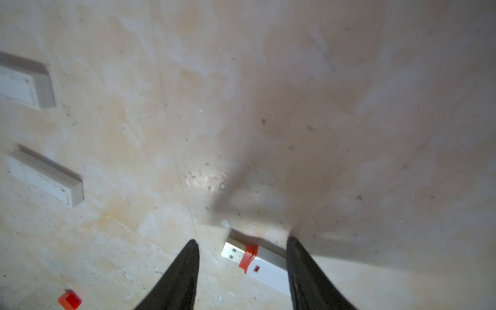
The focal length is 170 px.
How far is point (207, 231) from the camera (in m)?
0.113
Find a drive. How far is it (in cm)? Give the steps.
Position in the image: (264, 264)
Opposite edges: (253, 278), (267, 249)
Size in the image = √((267 − 253)² + (278 − 249)²) = 32 px
Actual size ≈ 2.1 cm
Depth = focal length × actual size ÷ size in the image = 170 × 2.1 ÷ 32 = 11.2 cm
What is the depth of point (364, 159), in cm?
7.6
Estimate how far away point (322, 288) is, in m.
0.062
